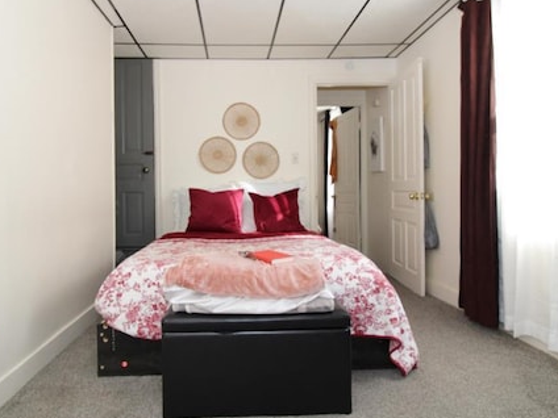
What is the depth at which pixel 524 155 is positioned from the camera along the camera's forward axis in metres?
2.31

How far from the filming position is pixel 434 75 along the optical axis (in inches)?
131

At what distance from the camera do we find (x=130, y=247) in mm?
3830

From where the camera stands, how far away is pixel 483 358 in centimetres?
216

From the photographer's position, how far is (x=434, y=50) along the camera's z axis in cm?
332

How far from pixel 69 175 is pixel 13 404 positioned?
1.26 metres

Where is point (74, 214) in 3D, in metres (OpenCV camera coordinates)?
(-1.32, 0.04, 2.35)

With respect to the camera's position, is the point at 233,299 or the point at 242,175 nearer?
the point at 233,299

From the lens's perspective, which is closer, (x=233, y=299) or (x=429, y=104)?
(x=233, y=299)

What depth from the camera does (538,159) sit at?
2199 millimetres

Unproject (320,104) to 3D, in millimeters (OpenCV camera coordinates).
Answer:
(527, -1375, 4978)

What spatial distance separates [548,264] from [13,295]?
2740 mm

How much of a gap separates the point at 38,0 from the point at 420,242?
319 centimetres

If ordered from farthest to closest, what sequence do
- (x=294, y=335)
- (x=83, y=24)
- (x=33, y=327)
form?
1. (x=83, y=24)
2. (x=33, y=327)
3. (x=294, y=335)

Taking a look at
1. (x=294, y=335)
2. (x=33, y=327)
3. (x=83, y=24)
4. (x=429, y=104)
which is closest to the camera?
(x=294, y=335)

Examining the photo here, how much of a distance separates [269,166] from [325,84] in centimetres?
109

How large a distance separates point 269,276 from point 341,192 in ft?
13.5

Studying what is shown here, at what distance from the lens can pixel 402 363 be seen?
1.92 meters

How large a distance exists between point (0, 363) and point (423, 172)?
3160 mm

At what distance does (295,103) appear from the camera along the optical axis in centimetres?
404

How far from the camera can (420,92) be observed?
324 centimetres

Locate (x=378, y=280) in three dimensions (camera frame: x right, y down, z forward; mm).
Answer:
(495, 361, 1952)

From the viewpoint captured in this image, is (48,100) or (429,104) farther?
(429,104)
